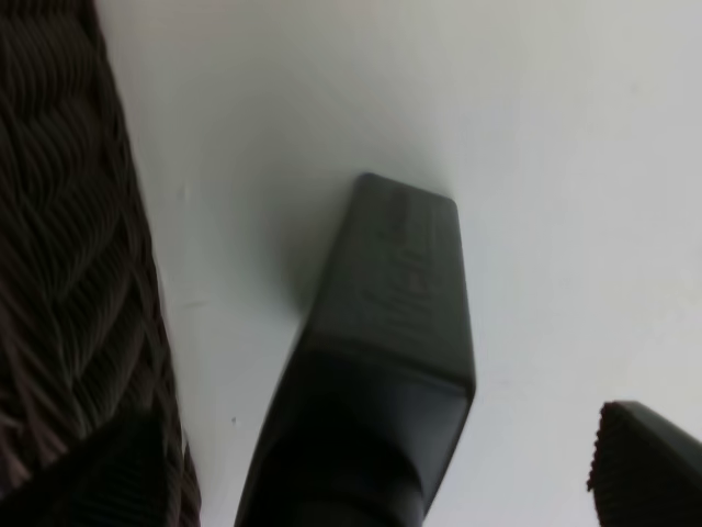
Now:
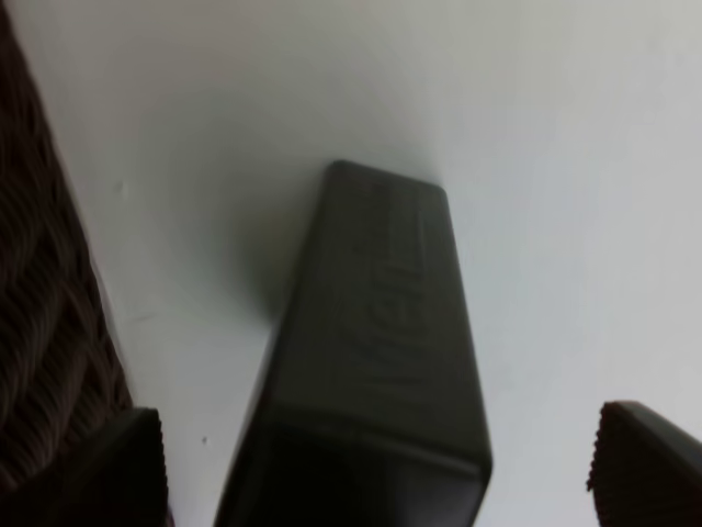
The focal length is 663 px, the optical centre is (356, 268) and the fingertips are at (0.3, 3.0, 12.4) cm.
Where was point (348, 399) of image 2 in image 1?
[369, 333]
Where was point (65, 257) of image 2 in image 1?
[134, 244]
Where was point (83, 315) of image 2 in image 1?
[144, 296]
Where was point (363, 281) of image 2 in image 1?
[383, 258]
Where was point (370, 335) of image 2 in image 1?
[387, 294]
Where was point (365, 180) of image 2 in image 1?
[388, 187]
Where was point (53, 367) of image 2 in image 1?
[121, 329]
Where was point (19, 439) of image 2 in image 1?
[94, 382]
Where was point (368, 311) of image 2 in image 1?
[386, 278]
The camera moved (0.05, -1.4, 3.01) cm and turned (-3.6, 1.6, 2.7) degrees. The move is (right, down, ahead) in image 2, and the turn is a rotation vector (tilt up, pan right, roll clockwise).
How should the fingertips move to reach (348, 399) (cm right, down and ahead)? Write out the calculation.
Same point in image 1: (369, 333)
Lens distortion: small
With the camera's turn undone = (369, 333) rotated by (3.6, -1.6, -2.7) degrees = (353, 291)
Shift in y = 291 - 399 = -108 px
Pixels from centre = 291 - 268 = 23 px
Depth = (focal length * move down - pixels from centre * move ahead) / shift = (663 * (-1.4) - 23 * 3.01) / (-108) = (-928.2 - 69.23) / (-108) = -997.43 / (-108) = 9.2 cm
Right of the camera = (x - centre x) * depth / focal length = (348 - 356) * 9.2 / 663 = -0.1 cm
Down from the camera = (y - centre y) * depth / focal length = (399 - 268) * 9.2 / 663 = 1.8 cm
Offset = (right, down, depth) - fingertips = (-0.1, 1.8, 9.2) - (0.3, 3.0, 12.4) = (-0.4, -1.2, -3.2) cm
Would the fingertips close on that exact spot? no
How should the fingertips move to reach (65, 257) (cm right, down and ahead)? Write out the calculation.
Same point in image 1: (134, 244)
Lens distortion: small
With the camera's turn undone = (134, 244) rotated by (3.6, -1.6, -2.7) degrees = (110, 213)
Shift in x = 110 - 65 = 45 px
Pixels from centre = 110 - 356 = -246 px
Depth = (focal length * move right - pixels from centre * move ahead) / shift = (663 * 0.05 - (-246) * 3.01) / 45 = (33.15 - (-740.46)) / 45 = 773.61 / 45 = 17.2 cm
Right of the camera = (x - centre x) * depth / focal length = (65 - 356) * 17.2 / 663 = -7.5 cm
Down from the camera = (y - centre y) * depth / focal length = (257 - 268) * 17.2 / 663 = -0.3 cm
Offset = (right, down, depth) - fingertips = (-7.5, -0.3, 17.2) - (0.3, 3.0, 12.4) = (-7.8, -3.3, 4.8) cm
Would the fingertips close on that exact spot? no
